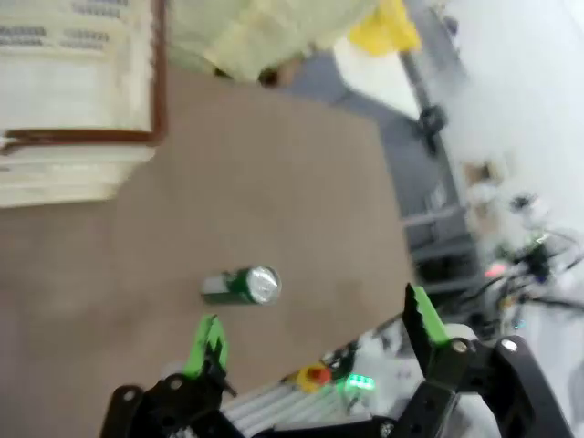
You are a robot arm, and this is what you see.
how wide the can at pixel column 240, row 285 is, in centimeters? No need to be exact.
5cm or so.
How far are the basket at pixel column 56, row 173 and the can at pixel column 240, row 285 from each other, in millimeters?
~256mm
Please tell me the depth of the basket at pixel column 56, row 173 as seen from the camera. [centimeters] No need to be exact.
Somewhere near 27cm.
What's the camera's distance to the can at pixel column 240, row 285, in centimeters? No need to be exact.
Around 41cm.
